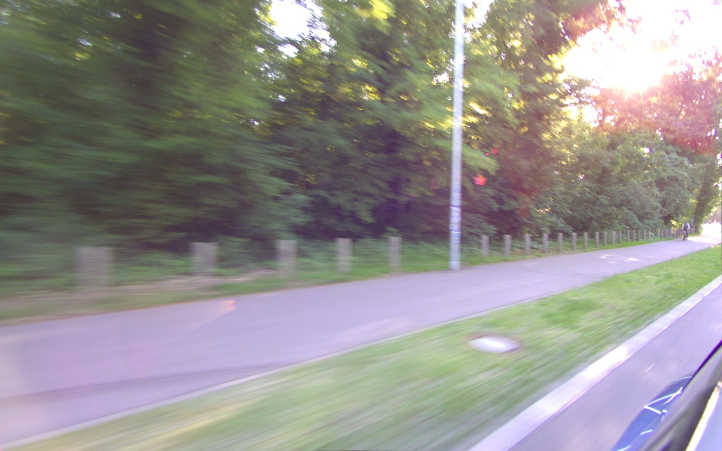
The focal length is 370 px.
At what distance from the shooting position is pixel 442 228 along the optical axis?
51.8 ft

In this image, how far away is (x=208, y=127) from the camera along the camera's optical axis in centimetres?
716

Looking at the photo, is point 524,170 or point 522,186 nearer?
point 524,170

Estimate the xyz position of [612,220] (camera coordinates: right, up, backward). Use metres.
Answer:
(16.64, 0.04, -24.21)

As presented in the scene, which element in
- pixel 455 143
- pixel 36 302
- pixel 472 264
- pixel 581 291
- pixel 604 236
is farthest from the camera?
pixel 604 236

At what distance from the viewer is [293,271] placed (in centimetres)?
864

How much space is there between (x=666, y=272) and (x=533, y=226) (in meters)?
9.34

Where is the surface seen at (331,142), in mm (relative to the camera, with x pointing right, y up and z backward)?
(-759, 2352, -11573)

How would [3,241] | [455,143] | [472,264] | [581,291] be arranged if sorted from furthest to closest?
[472,264], [455,143], [581,291], [3,241]

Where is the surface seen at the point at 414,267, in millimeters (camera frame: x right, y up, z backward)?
(1567, -1203, -10084)

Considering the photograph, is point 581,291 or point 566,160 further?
point 566,160

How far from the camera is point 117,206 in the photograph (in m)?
8.21

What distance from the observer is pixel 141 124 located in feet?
28.2

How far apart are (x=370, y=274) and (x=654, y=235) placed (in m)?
32.4

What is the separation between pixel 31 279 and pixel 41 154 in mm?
3862

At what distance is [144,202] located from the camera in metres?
8.59

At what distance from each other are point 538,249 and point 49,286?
55.3ft

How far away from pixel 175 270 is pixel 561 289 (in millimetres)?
8166

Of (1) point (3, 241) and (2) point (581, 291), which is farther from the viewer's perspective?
(2) point (581, 291)

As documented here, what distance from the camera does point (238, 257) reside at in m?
8.78

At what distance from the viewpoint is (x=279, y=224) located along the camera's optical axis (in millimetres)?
10713

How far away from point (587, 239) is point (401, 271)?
58.5 feet

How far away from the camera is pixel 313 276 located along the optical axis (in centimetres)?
800
